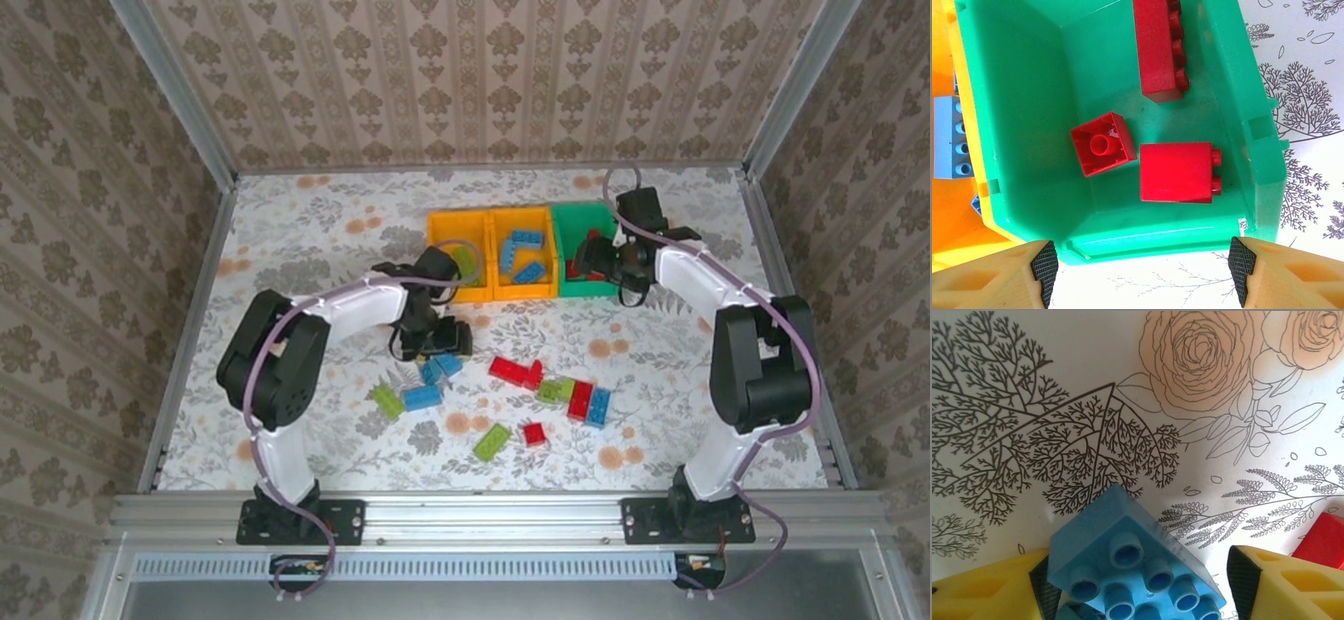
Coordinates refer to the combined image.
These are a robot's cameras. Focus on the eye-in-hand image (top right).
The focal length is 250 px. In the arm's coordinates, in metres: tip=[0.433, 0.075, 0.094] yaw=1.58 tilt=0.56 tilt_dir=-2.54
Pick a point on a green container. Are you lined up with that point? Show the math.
Green container: pixel (1028, 96)
Spot straight below the gripper: (1165, 226)
Gap right in the image ≈ -0.073 m
Gap up in the image ≈ 0.069 m
Image right, in the arm's axes = (cos(yaw), sin(yaw)) = (cos(1.58), sin(1.58)) = (-0.009, 1.000)
Image up, in the arm's axes = (-sin(yaw), cos(yaw)) = (-1.000, -0.009)
Move = gap right * image right + gap up * image up = -0.073 * (-0.009, 1.000) + 0.069 * (-1.000, -0.009) = (-0.068, -0.074) m
Goal = tip + move = (0.433, 0.075) + (-0.068, -0.074) = (0.365, 0.001) m
Distance to move = sqrt((-0.068)^2 + (-0.074)^2) = 0.100 m
Lined up (within 0.02 m)? 0.100 >= 0.02, so no
